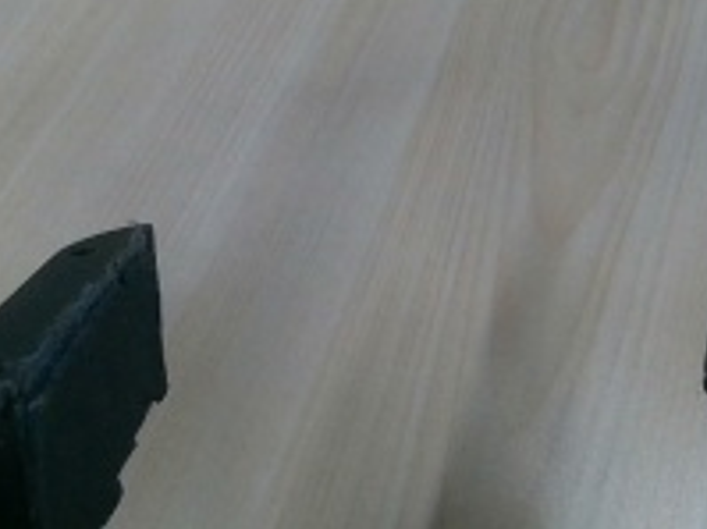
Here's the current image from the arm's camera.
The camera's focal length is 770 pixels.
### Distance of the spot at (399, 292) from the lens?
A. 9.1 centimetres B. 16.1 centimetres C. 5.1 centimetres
B.

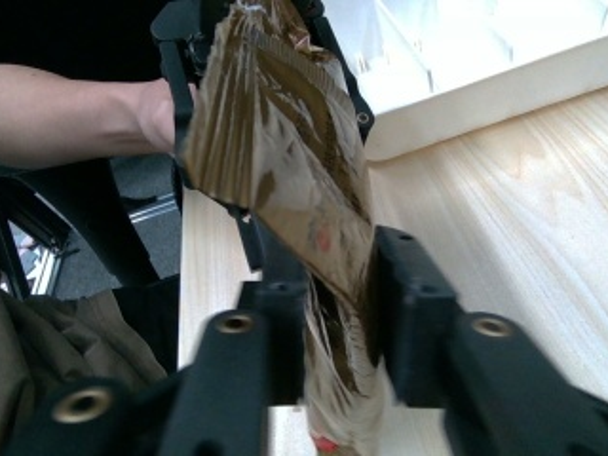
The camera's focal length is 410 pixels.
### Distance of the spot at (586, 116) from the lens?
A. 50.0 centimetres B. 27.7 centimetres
B.

